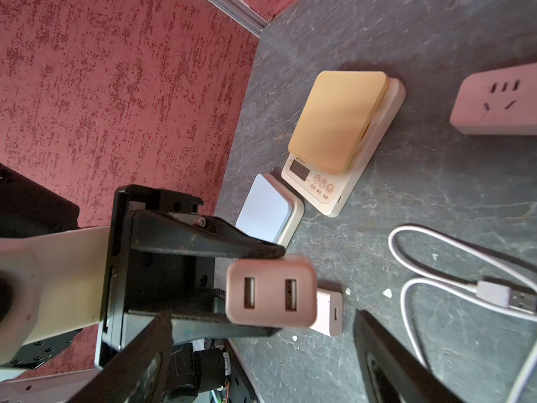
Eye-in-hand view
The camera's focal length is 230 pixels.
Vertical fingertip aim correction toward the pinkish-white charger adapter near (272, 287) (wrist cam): Up
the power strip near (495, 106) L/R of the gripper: Right
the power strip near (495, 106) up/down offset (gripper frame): Up by 68 millimeters
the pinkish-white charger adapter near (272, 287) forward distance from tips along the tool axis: 7 millimeters
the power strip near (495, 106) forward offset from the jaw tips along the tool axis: 130 millimeters
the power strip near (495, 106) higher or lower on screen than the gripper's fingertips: Higher
